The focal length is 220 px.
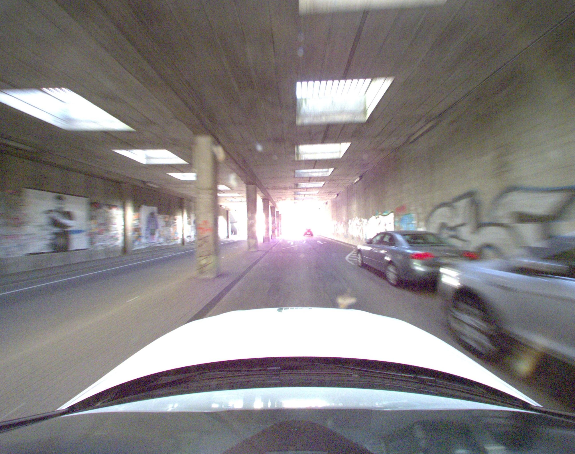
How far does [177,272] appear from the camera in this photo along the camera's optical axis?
25.0ft

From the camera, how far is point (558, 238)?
6.13 feet

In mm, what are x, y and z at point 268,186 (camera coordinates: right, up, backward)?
(-1867, 3117, -17410)

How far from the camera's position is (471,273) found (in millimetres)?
2600

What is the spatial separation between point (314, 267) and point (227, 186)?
11.7m

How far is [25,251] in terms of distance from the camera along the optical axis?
338 inches

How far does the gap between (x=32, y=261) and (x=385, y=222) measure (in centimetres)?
1579

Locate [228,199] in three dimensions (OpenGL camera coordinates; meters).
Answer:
(-7.39, 2.99, -25.07)

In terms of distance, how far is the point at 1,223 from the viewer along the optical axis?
793 cm

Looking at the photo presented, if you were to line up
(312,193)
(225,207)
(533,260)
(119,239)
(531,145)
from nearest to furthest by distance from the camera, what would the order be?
1. (533,260)
2. (531,145)
3. (119,239)
4. (312,193)
5. (225,207)

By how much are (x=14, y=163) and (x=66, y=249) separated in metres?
3.95

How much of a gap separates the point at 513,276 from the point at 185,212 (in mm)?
22697

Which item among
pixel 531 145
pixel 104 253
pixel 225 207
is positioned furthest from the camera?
pixel 225 207

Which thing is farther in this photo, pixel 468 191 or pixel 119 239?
pixel 119 239

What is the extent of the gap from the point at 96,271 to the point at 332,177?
13579mm

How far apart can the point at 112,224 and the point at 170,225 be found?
5985 mm

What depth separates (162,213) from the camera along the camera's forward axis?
1771 cm

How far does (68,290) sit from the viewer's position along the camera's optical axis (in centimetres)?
578

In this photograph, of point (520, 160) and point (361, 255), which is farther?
point (361, 255)

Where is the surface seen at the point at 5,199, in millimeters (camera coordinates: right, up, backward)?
(-10679, 971, -8045)

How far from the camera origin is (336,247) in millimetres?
16012

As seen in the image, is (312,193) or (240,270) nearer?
(240,270)

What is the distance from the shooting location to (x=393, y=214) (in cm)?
1027
